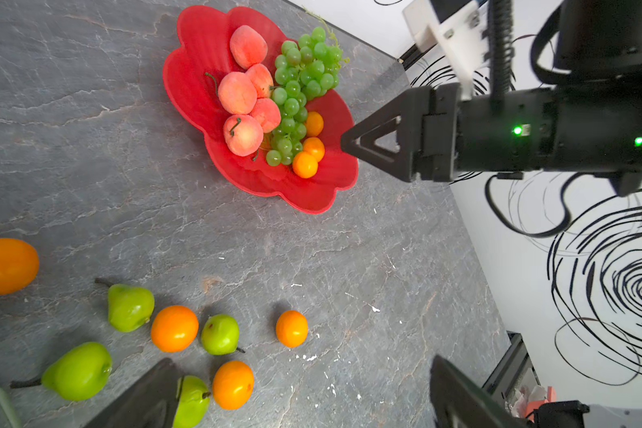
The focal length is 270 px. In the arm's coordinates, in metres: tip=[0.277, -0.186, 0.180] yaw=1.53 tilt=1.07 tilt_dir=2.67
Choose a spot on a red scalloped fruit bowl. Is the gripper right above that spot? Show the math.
Red scalloped fruit bowl: pixel (206, 26)
Going straight down, the gripper lands at: (175, 361)
Error right in the picture ≈ -0.039 m (measured parallel to the ground, though from here the point appears right of the landing spot)
Error up in the picture ≈ 0.306 m
Picture right, in the arm's axes = (cos(yaw), sin(yaw)) = (cos(1.53), sin(1.53)) = (0.041, 0.999)
Picture up, in the arm's axes = (-sin(yaw), cos(yaw)) = (-0.999, 0.041)
Move = error right * picture right + error up * picture up = -0.039 * (0.041, 0.999) + 0.306 * (-0.999, 0.041) = (-0.307, -0.026) m
Target = tip + move = (0.277, -0.186) + (-0.307, -0.026) = (-0.030, -0.212) m
Distance to move = sqrt((-0.307)^2 + (-0.026)^2) = 0.308 m
Lined up (within 0.02 m)? 0.308 >= 0.02, so no
